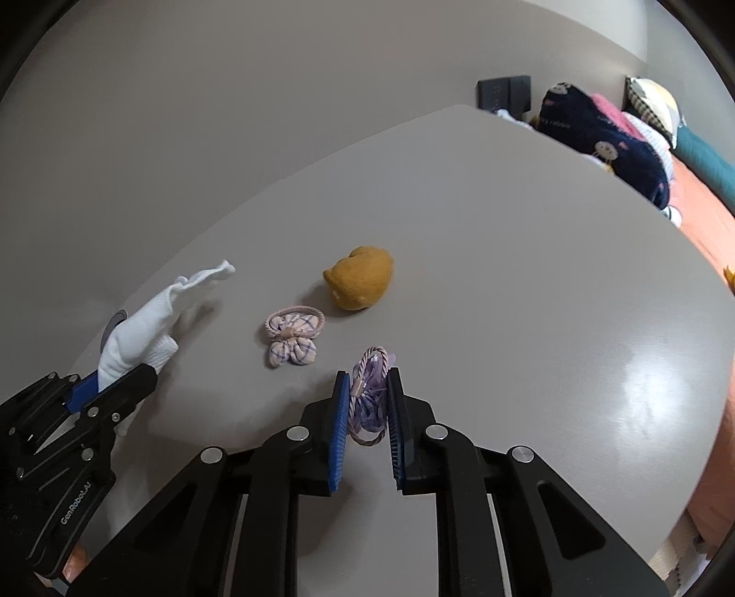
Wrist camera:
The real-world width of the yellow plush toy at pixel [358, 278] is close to 4.5 centimetres.
